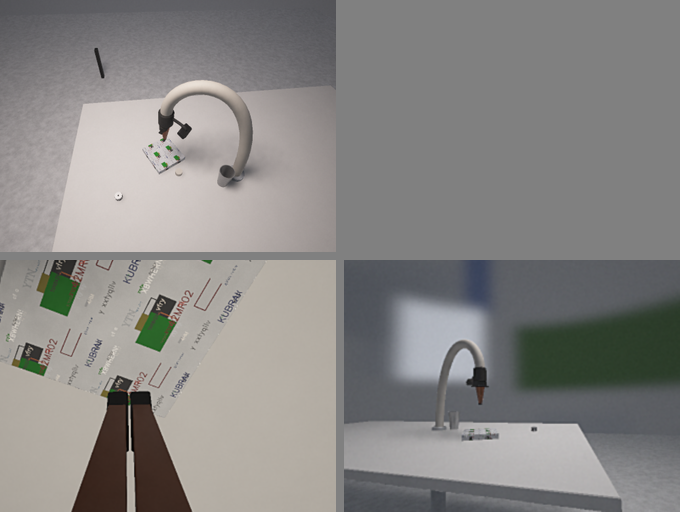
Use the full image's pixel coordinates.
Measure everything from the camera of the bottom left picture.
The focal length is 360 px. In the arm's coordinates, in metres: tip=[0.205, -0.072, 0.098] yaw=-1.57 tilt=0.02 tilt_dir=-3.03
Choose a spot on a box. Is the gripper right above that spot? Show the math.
Box: at (119, 274)
Going straight down, the gripper lands at: (126, 285)
Error right in the picture ≈ -0.005 m
Error up in the picture ≈ 0.009 m
Picture right, in the arm's axes = (cos(yaw), sin(yaw)) = (cos(-1.57), sin(-1.57)) = (0.001, -1.000)
Picture up, in the arm's axes = (-sin(yaw), cos(yaw)) = (1.000, 0.001)
Move = error right × picture right + error up × picture up = -0.005 × (0.001, -1.000) + 0.009 × (1.000, 0.001) = (0.009, 0.005) m
Target = tip + move = (0.205, -0.072) + (0.009, 0.005) = (0.214, -0.067) m
Distance to move = √(0.009² + 0.005²) = 0.010 m
Lined up (within 0.02 m)? 0.010 < 0.02, so yes
